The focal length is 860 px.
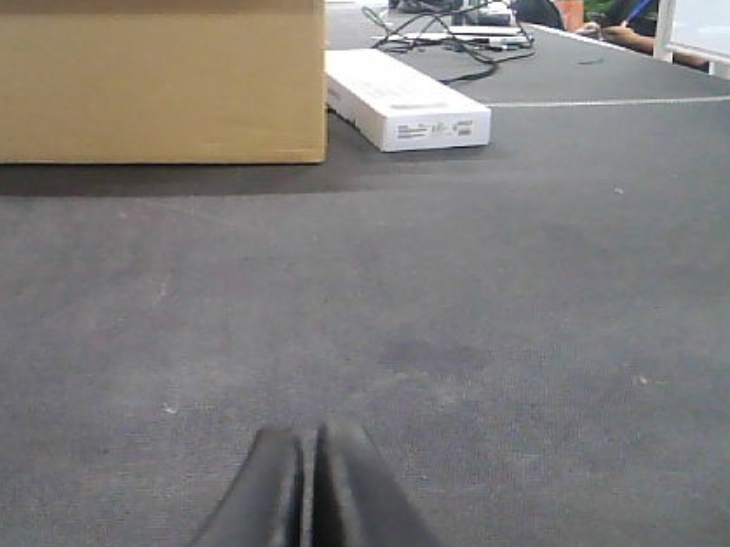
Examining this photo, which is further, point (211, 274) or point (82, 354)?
point (211, 274)

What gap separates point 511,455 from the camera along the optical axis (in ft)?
1.457

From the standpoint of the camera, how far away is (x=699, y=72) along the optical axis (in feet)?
5.293

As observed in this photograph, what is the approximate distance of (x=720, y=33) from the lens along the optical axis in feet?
5.377

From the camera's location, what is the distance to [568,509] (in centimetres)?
40.5

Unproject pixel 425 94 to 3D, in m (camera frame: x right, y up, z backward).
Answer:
(0.080, 0.238, -1.149)

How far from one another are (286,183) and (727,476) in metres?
0.573

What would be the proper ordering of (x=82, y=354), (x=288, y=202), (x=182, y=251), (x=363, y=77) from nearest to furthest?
(x=82, y=354)
(x=182, y=251)
(x=288, y=202)
(x=363, y=77)

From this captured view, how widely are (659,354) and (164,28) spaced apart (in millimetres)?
609

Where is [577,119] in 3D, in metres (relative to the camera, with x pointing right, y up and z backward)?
(0.298, 0.218, -1.236)

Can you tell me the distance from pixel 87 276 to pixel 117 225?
12.5cm

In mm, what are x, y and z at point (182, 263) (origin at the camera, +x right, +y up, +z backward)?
(-148, 8, -689)

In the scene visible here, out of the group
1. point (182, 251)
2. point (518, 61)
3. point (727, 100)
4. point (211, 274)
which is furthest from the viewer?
point (518, 61)

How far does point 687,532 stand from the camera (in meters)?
0.394

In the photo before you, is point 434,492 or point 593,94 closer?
point 434,492

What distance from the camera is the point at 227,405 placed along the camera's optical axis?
1.589ft

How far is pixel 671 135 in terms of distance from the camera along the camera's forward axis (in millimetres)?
1140

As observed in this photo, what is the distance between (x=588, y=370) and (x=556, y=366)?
18 mm

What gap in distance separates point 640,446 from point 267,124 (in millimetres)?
619

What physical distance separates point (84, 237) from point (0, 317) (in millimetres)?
169

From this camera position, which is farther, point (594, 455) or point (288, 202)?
point (288, 202)

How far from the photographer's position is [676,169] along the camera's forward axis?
97.9 cm

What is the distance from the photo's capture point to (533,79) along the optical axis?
1.558 m
